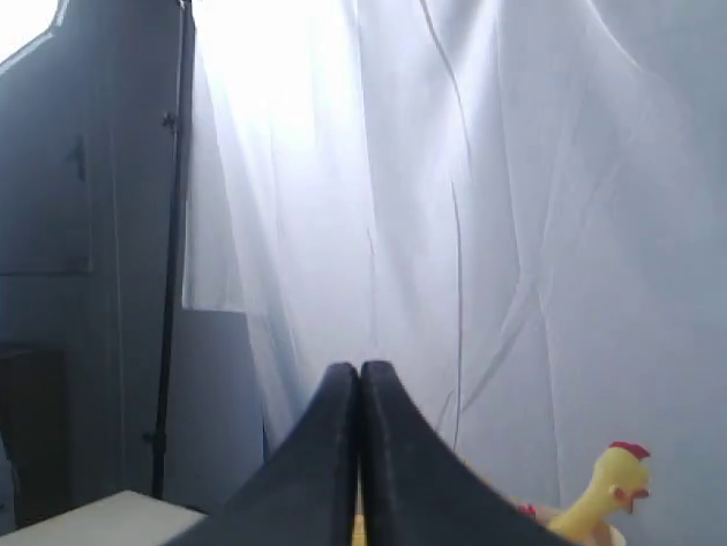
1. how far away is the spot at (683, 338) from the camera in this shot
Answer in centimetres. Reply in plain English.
The distance between the lens and the spot at (683, 338) is 72.4 centimeters.
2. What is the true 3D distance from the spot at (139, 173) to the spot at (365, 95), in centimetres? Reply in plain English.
The spot at (139, 173) and the spot at (365, 95) sit about 106.1 centimeters from each other.
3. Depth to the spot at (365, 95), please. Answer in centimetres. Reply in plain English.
Along the camera's viewing axis, the spot at (365, 95) is 101.1 centimeters out.
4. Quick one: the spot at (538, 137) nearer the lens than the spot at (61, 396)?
yep
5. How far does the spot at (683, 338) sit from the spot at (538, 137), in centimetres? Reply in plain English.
The spot at (538, 137) and the spot at (683, 338) are 33.1 centimeters apart.
